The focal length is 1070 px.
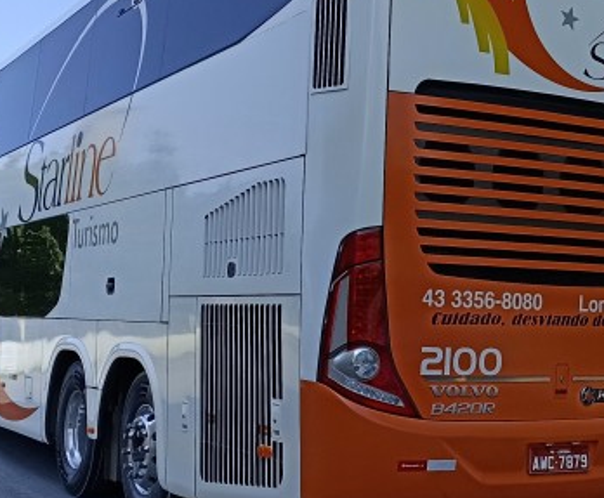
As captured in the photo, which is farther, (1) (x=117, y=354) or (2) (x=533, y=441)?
(1) (x=117, y=354)

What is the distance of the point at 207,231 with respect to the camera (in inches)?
259

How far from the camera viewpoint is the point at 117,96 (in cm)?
842

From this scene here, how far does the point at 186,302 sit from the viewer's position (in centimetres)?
671

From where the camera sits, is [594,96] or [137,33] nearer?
[594,96]

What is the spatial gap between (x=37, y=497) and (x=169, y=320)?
303 cm

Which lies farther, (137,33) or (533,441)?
(137,33)

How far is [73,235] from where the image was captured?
898cm

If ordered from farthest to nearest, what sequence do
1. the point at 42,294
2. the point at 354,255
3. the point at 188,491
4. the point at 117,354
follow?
the point at 42,294 → the point at 117,354 → the point at 188,491 → the point at 354,255

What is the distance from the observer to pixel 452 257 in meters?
5.42

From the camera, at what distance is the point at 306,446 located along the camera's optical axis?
531 centimetres

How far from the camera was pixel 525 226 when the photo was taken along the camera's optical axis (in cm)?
561

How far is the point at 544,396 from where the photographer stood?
561cm

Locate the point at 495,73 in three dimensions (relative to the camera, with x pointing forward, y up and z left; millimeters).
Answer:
(5532, 918, -1014)

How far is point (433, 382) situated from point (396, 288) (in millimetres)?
502

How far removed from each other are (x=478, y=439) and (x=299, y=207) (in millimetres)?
1486

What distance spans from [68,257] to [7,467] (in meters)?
2.95

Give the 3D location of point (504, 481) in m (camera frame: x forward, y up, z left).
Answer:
(5.43, -1.17, -1.02)

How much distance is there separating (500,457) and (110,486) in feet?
14.6

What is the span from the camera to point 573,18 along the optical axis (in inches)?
229

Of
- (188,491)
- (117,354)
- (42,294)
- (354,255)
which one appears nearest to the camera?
(354,255)

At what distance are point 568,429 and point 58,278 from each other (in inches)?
204

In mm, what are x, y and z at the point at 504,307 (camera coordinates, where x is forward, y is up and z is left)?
(5522, -304, -1045)
